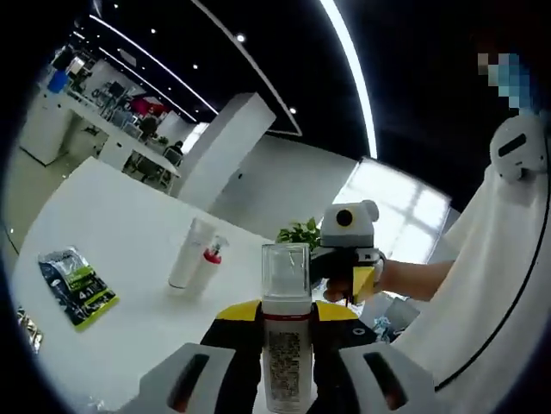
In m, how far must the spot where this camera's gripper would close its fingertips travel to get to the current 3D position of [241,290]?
0.484

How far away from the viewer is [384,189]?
251.0cm

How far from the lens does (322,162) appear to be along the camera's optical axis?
10.170 feet

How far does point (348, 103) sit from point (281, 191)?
1.881 m

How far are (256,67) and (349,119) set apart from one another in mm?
1600

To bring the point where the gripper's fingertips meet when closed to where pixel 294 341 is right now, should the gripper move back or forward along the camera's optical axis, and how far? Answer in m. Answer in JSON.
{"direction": "back", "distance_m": 0.040}

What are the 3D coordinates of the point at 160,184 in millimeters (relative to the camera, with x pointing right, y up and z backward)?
(-2274, 631, -2756)

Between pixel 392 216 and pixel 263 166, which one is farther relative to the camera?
pixel 263 166

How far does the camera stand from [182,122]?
4780 millimetres

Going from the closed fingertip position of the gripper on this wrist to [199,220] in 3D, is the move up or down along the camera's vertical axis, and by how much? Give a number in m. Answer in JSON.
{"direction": "up", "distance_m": 0.047}

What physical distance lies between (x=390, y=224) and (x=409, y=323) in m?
1.440

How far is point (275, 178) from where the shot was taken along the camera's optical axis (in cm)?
338.5

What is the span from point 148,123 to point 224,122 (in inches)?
78.60

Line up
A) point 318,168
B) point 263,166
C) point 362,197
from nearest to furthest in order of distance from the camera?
point 362,197 < point 318,168 < point 263,166

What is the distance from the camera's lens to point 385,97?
5.134 ft

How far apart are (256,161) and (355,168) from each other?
2.042 metres

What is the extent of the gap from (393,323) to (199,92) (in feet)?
19.431

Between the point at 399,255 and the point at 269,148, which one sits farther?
the point at 269,148

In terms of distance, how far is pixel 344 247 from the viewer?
0.234 metres

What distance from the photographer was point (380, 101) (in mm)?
1666

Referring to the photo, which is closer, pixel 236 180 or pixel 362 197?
pixel 362 197

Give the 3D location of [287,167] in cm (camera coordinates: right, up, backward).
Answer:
(7.8, 95.5, -335.3)

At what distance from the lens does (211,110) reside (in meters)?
4.371

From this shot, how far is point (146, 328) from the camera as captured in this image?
0.191 metres

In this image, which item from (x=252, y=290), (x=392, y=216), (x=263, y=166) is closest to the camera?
(x=252, y=290)

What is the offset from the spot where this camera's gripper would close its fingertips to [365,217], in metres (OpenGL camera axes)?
(0.111, 0.051, -0.100)

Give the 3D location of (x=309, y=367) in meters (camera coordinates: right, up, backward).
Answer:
(0.015, -0.089, -0.081)
